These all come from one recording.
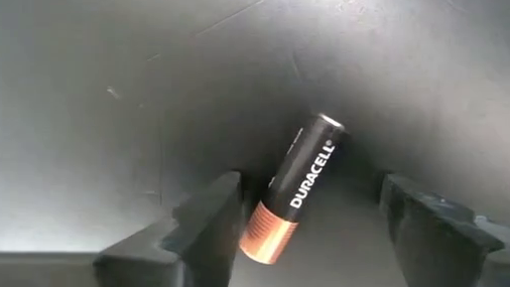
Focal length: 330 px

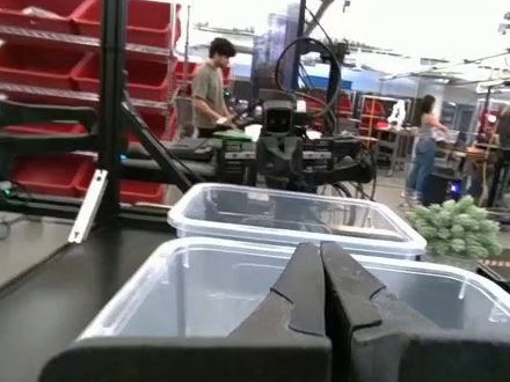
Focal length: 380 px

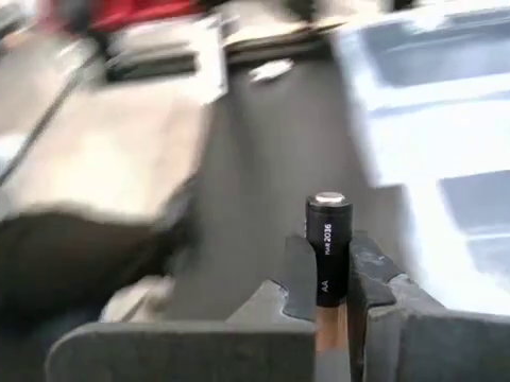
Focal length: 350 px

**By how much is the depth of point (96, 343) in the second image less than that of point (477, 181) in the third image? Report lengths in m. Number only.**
0.285

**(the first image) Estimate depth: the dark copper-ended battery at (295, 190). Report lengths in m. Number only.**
0.105

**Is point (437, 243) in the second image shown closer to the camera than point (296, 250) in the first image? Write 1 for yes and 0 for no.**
0

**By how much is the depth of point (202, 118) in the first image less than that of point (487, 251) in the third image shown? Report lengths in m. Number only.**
0.230

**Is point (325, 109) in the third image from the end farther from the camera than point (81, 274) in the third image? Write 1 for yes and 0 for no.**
0

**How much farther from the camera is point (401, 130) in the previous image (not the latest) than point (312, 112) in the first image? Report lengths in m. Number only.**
5.015

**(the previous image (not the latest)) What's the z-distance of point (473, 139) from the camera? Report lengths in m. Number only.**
5.026

